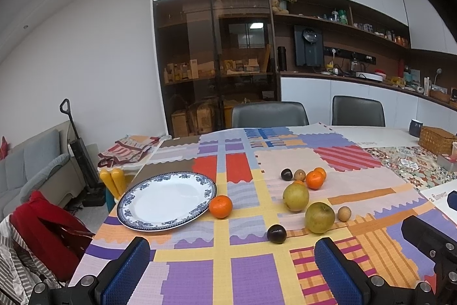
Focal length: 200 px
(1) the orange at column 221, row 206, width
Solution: 1.6 inches
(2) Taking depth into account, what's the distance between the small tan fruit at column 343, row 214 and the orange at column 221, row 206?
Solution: 8.3 inches
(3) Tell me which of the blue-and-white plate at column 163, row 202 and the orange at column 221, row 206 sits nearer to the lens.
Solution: the orange
